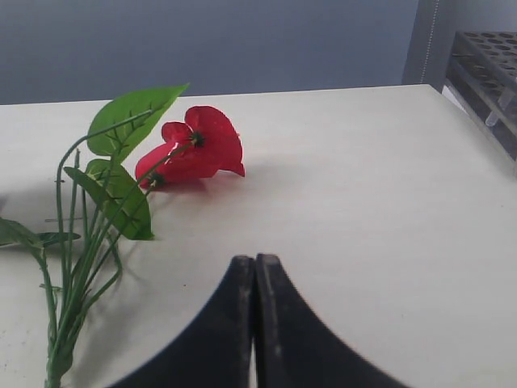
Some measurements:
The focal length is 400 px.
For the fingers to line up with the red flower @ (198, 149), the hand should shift 2.3 inches to the left.
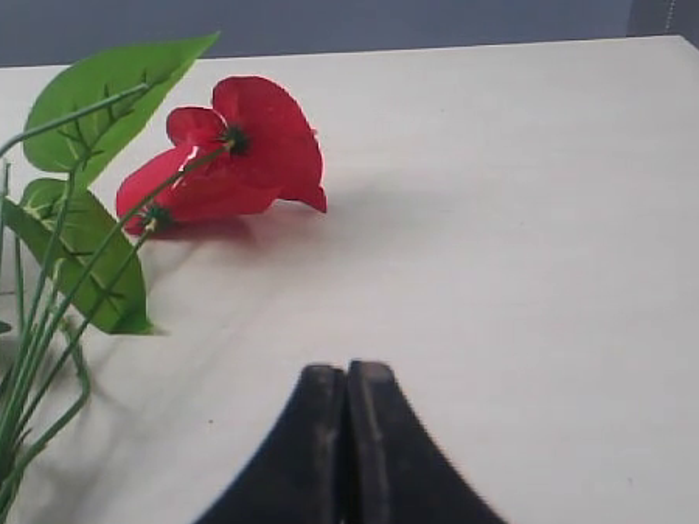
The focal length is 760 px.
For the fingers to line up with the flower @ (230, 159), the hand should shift 2.4 inches to the left.
